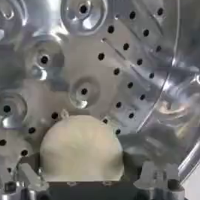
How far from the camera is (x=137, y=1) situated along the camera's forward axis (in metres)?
0.22

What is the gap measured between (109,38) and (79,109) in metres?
0.07

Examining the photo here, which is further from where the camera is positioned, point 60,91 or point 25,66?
point 60,91

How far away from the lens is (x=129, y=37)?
0.756ft

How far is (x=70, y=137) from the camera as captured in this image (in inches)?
7.59

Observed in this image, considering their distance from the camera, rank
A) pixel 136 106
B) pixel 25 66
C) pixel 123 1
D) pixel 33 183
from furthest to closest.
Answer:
pixel 136 106
pixel 123 1
pixel 25 66
pixel 33 183

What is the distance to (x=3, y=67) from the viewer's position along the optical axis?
18.2cm

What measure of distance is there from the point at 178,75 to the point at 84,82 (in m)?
0.10

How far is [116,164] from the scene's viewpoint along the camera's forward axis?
191mm

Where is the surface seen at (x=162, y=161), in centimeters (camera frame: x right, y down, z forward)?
(5.7, 5.6, 23.4)

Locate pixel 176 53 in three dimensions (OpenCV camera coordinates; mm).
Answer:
(76, -48, 259)

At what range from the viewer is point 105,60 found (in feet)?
0.74

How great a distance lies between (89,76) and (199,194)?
36.4 centimetres

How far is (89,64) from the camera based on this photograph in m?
0.22

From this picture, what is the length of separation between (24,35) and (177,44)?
15.4cm

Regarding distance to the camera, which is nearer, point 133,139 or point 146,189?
point 146,189

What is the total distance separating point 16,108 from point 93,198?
0.367ft

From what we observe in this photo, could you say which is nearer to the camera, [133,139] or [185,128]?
[185,128]

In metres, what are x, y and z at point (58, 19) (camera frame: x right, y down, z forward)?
(-0.032, -0.063, 0.190)

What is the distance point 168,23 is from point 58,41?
0.11 m

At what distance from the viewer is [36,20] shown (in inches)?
7.14

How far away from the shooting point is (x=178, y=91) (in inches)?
10.09

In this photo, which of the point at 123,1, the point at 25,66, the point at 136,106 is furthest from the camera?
the point at 136,106
